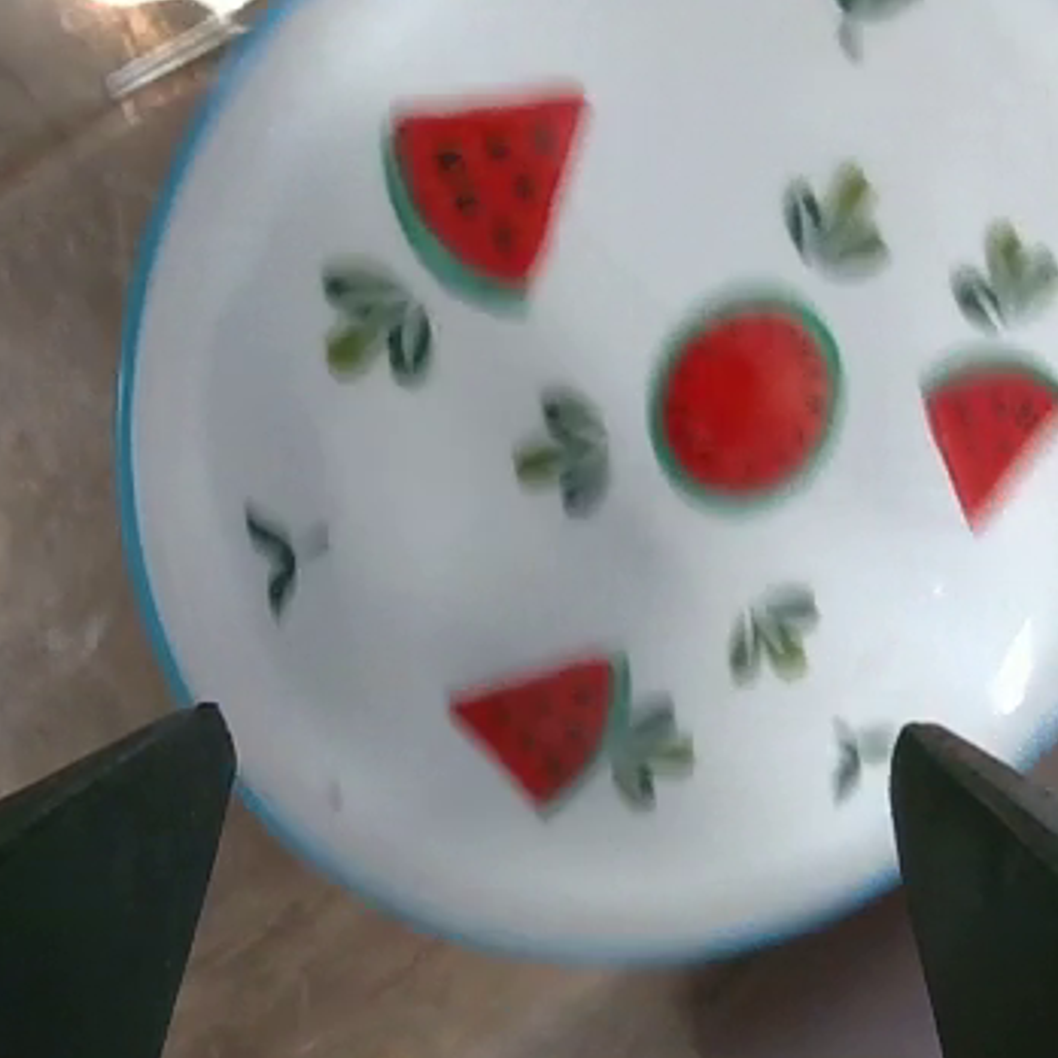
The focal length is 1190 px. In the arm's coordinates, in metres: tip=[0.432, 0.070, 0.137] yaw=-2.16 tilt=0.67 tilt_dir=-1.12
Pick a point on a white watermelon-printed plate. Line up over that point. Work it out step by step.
White watermelon-printed plate: pixel (664, 378)
Going straight down, the gripper lands at: (420, 577)
Offset right in the picture ≈ 0.045 m
Offset up in the picture ≈ 0.035 m
Picture right, in the arm's axes = (cos(yaw), sin(yaw)) = (cos(-2.16), sin(-2.16)) = (-0.556, -0.831)
Picture up, in the arm's axes = (-sin(yaw), cos(yaw)) = (0.831, -0.556)
Move = offset right · picture right + offset up · picture up = 0.045 · (-0.556, -0.831) + 0.035 · (0.831, -0.556) = (0.004, -0.057) m
Target = tip + move = (0.432, 0.070) + (0.004, -0.057) = (0.436, 0.013) m
Distance to move = √(0.004² + (-0.057)²) = 0.057 m
Lined up before the move (within 0.02 m)? 0.057 ≥ 0.02, so no
